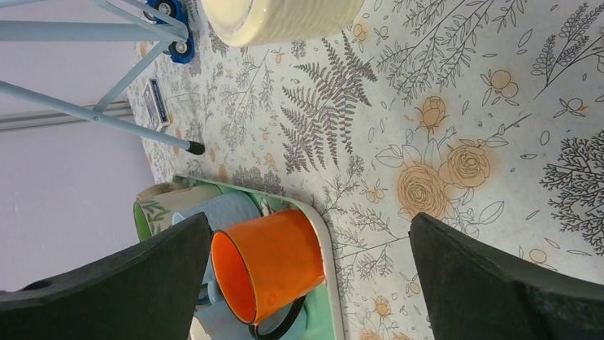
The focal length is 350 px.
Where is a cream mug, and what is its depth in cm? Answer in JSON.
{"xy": [263, 10], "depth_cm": 19.7}
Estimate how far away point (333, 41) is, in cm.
27.4
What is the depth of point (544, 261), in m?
0.19
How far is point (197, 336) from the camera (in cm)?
36.9
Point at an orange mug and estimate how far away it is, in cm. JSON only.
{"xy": [266, 255], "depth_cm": 29.6}
